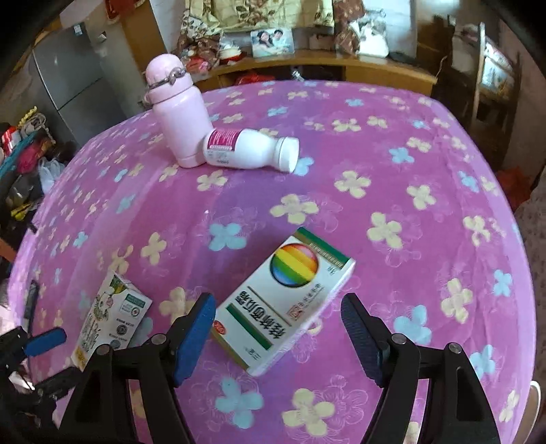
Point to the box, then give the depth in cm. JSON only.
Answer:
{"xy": [285, 301], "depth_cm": 13.2}

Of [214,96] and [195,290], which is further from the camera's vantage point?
[214,96]

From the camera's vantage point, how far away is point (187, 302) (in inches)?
6.68

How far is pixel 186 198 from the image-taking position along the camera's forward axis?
239mm

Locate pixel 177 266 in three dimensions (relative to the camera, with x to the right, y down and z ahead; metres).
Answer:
(-0.095, 0.024, 0.190)

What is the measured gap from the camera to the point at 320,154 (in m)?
0.243

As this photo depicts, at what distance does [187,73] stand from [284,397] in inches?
13.28

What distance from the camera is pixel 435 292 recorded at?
0.454 feet

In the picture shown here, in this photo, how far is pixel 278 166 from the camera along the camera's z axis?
221 millimetres

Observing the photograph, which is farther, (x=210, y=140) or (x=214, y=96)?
(x=214, y=96)

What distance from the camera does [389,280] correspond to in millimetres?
153

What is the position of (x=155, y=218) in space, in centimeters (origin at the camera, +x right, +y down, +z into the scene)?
(-15.0, -3.1, 23.2)

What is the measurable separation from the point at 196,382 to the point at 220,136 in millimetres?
246

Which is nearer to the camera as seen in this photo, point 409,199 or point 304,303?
point 304,303

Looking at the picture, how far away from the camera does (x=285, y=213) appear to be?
7.99 inches

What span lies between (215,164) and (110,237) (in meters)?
0.186

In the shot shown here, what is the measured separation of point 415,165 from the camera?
0.215 meters

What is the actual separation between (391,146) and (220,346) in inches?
12.23
